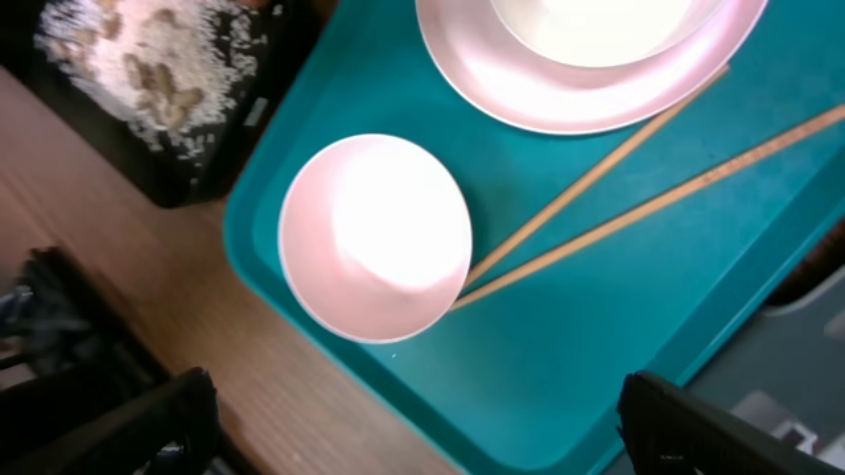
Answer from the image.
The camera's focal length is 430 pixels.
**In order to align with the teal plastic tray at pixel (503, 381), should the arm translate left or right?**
right

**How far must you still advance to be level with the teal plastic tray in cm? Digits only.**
14.0

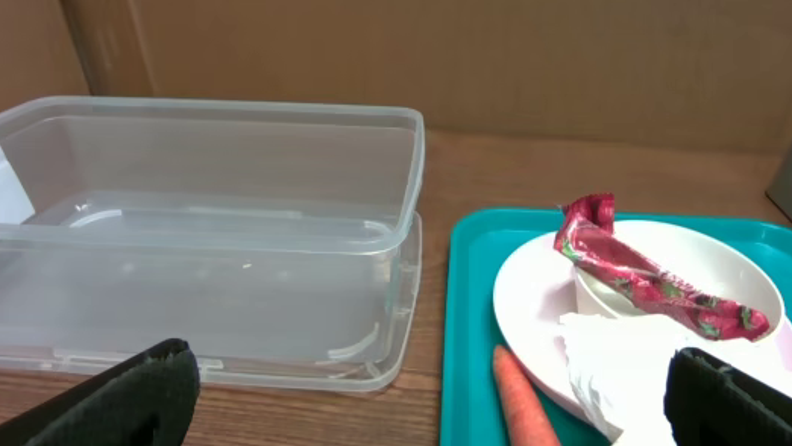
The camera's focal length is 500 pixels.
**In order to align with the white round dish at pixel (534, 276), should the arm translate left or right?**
right

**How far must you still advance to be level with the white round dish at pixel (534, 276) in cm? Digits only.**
22.2

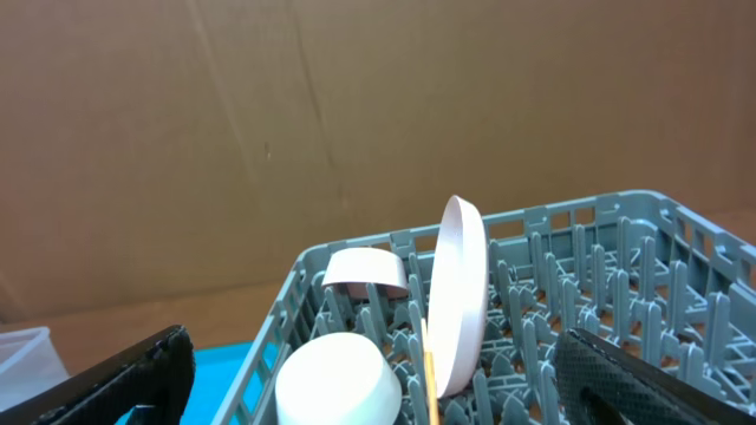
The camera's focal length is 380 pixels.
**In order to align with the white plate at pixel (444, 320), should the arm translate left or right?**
right

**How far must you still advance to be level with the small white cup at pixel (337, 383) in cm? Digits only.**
16.5

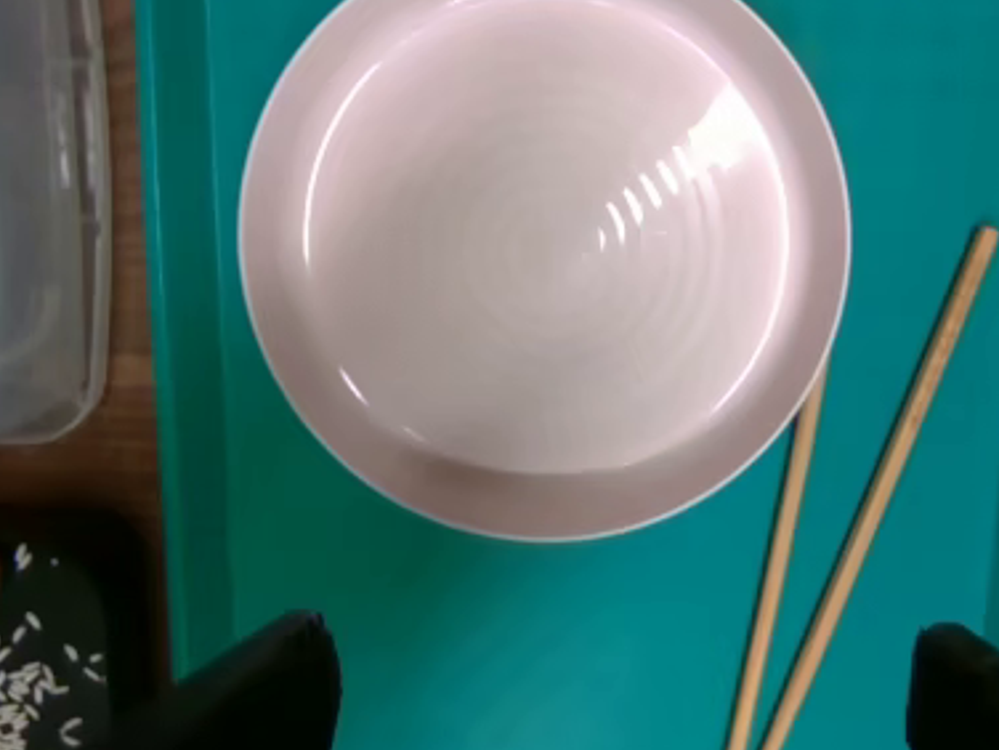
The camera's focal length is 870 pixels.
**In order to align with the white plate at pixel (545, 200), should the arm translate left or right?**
left

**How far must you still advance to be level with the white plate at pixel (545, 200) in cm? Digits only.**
19.8

